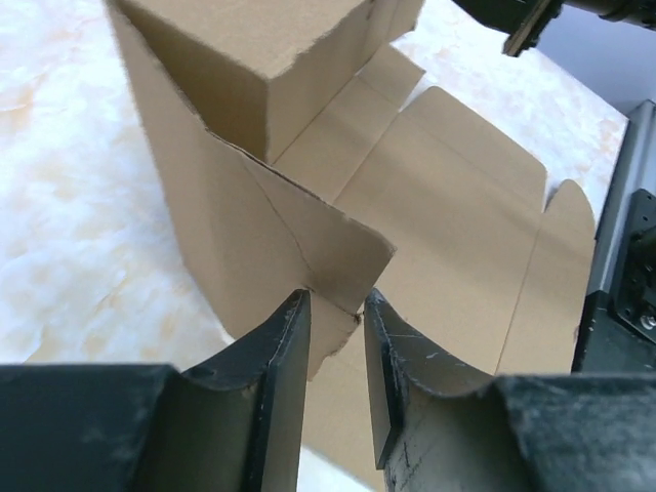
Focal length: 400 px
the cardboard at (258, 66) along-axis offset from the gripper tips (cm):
3.5
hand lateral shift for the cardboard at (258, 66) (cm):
left: 2.3
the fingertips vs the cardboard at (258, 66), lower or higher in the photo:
lower
